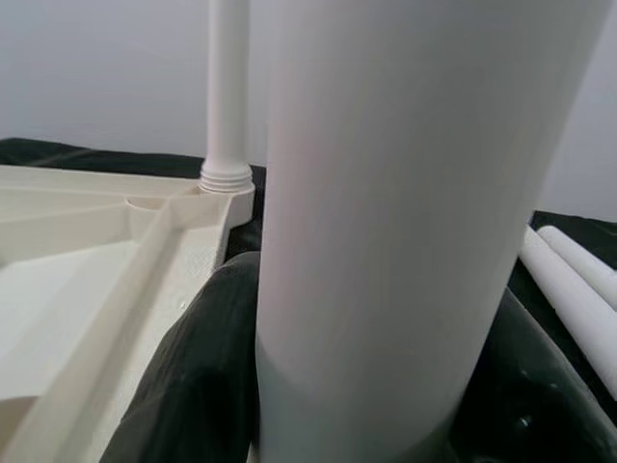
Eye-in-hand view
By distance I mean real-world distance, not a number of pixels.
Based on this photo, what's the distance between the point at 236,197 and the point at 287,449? ~12.9 in
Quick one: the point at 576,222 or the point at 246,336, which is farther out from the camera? The point at 576,222
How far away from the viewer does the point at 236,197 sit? ~14.8 in
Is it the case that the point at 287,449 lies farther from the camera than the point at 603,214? No
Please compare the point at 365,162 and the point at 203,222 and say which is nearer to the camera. The point at 365,162
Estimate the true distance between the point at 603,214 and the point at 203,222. ~19.3 in
